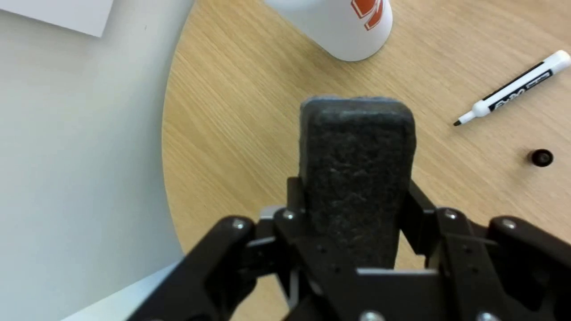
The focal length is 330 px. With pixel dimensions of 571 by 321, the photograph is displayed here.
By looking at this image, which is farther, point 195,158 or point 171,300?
point 195,158

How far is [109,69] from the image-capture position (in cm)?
46.4

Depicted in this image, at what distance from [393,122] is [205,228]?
1.479 feet

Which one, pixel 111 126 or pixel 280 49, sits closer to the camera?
pixel 280 49

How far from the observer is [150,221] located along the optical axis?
0.763 m

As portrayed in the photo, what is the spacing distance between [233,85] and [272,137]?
0.100 metres

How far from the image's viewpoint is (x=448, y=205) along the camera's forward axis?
1.277ft

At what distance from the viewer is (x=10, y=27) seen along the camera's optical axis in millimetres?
345

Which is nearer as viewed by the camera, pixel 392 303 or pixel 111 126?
pixel 392 303

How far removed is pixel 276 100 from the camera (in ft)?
1.523

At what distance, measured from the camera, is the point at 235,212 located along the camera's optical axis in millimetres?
505

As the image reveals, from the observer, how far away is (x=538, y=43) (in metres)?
0.342

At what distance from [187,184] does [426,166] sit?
1.191 feet

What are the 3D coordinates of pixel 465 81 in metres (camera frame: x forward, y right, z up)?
(0.371, 0.201, 0.091)

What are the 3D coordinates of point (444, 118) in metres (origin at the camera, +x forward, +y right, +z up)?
(0.383, 0.183, 0.050)

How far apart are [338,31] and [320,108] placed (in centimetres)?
19.4

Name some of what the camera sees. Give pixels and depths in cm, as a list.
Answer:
- eraser [357,152]: 13.8 cm

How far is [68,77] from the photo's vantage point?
1.395ft
